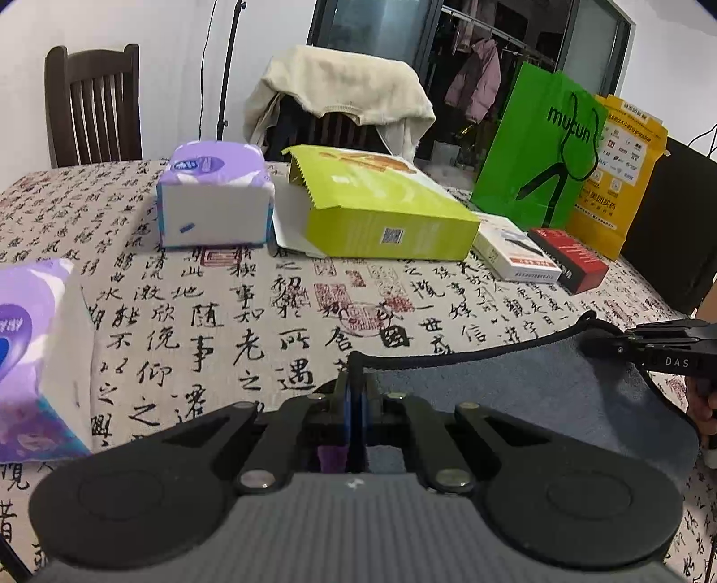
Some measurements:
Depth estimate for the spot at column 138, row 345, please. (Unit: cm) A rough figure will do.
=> ~18 cm
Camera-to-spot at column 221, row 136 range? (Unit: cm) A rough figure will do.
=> ~135 cm
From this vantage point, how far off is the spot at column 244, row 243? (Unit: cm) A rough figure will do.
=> ~28 cm
